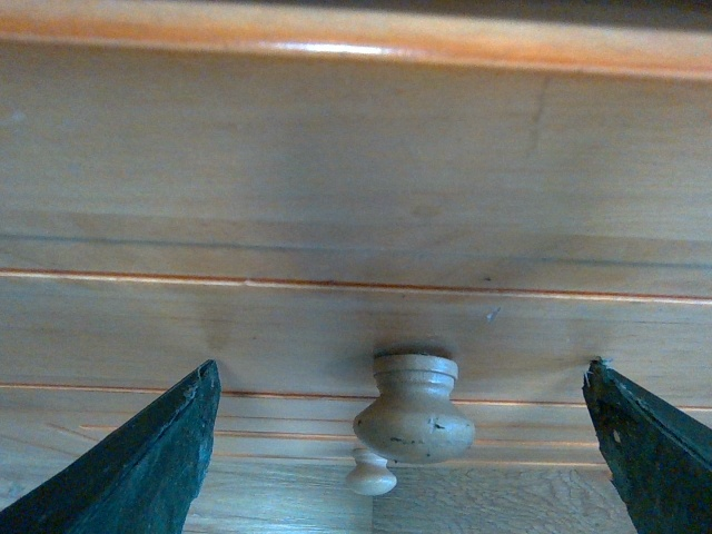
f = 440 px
In the end effector's frame, what displacement reaches the round knob seen at (x=369, y=478), in millimeters? Answer in a sentence.
To bring the fingertips to the round knob seen at (x=369, y=478), the gripper must move 2 mm to the left, 125 mm down and 60 mm forward.
